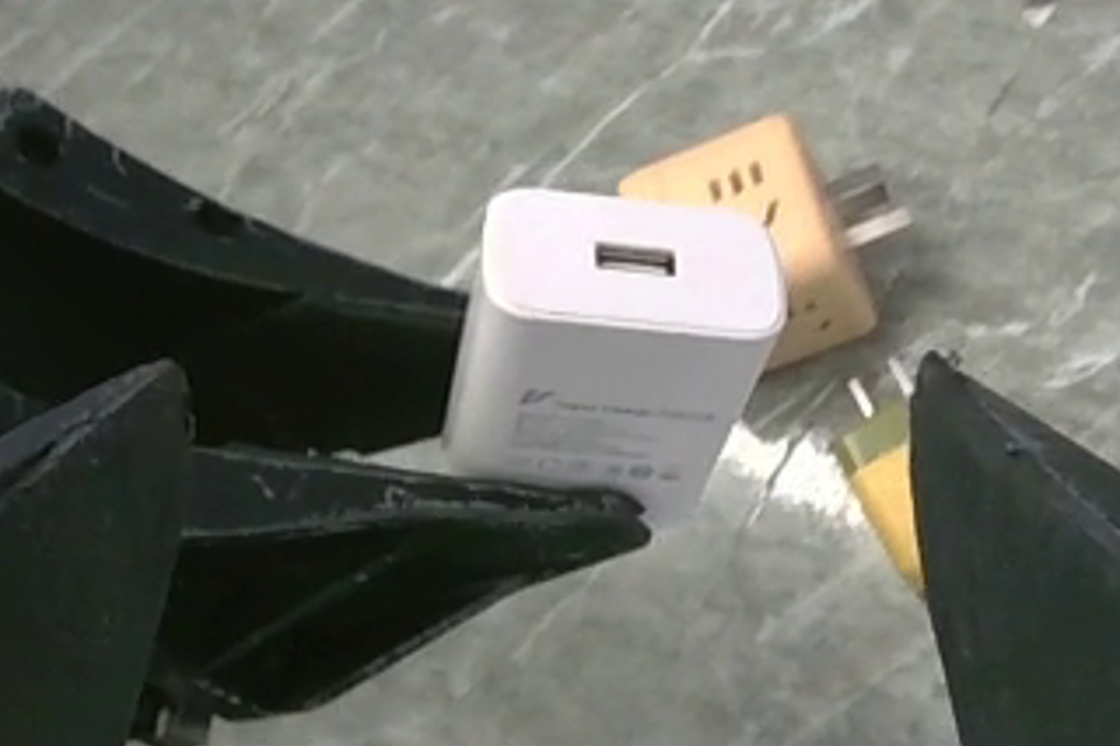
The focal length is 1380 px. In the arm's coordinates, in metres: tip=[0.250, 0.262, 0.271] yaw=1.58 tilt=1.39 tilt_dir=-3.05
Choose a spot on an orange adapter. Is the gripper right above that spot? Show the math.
Orange adapter: at (757, 236)
Going straight down, the gripper lands at: (989, 738)
Offset right in the image ≈ 0.007 m (measured in the arm's xy plane; from this camera angle, the point appears left of the landing spot)
Offset up in the image ≈ 0.047 m
Image right, in the arm's axes = (cos(yaw), sin(yaw)) = (cos(1.58), sin(1.58)) = (-0.009, 1.000)
Image up, in the arm's axes = (-sin(yaw), cos(yaw)) = (-1.000, -0.009)
Move = offset right × image right + offset up × image up = 0.007 × (-0.009, 1.000) + 0.047 × (-1.000, -0.009) = (-0.047, 0.007) m
Goal = tip + move = (0.250, 0.262) + (-0.047, 0.007) = (0.203, 0.269) m
Length of the move = √((-0.047)² + 0.007²) = 0.048 m
Lined up (within 0.02 m)? 0.048 ≥ 0.02, so no
